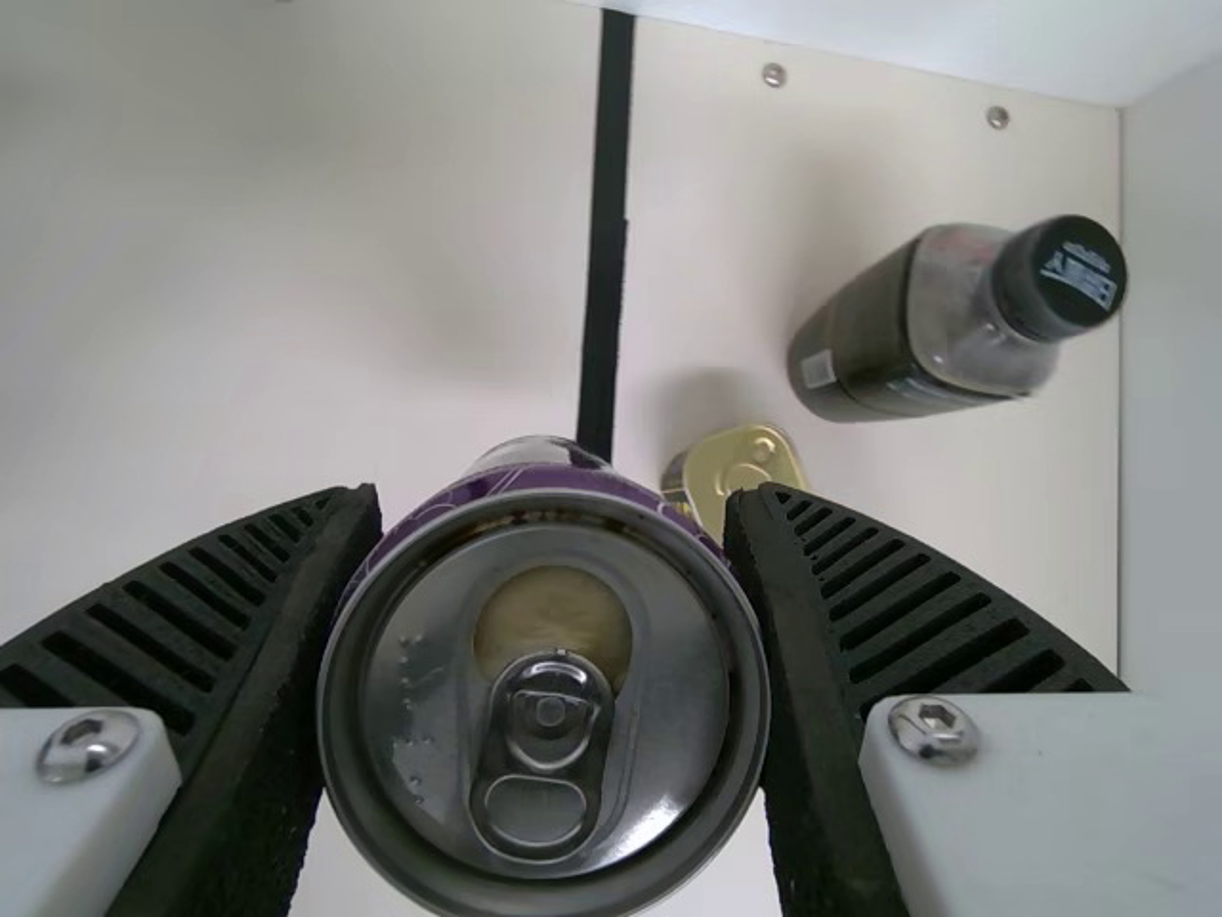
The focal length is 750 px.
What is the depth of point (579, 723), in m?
0.09
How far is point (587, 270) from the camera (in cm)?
38.3
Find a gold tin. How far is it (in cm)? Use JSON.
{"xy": [745, 457], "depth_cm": 34.1}
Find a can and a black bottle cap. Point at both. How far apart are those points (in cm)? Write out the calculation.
Can: pixel (545, 679), depth ≈ 8.9 cm
Black bottle cap: pixel (1062, 272), depth ≈ 24.2 cm
Offset across the image ≈ 17.7 cm
Depth offset = 24.2 − 8.9 = 15.3 cm
Straight-line distance = √(offset across the image² + depth offset²) = √(17.7² + 15.3²) = 23.4 cm
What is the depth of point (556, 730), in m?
0.09
